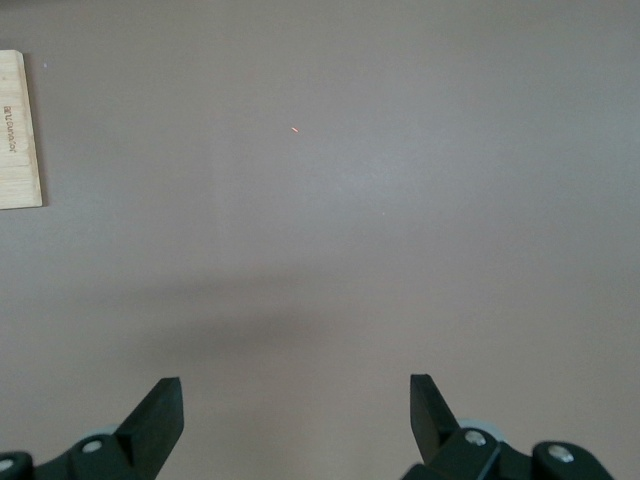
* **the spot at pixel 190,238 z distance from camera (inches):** 25
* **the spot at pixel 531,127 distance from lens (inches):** 25
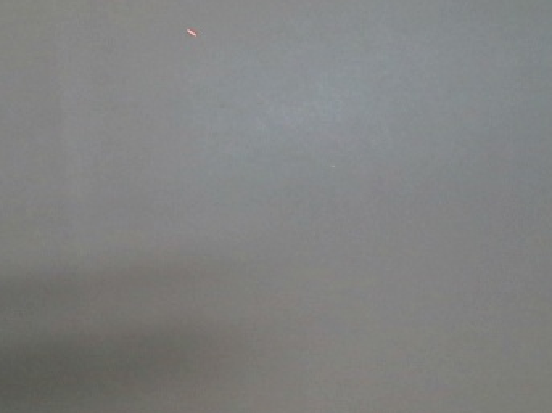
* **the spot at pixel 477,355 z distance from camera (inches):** 26
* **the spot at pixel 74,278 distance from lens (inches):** 25
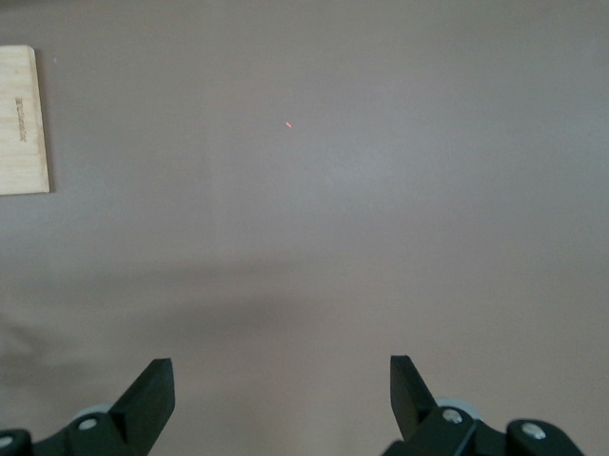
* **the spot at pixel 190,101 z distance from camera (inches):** 25
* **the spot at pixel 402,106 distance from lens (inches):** 25
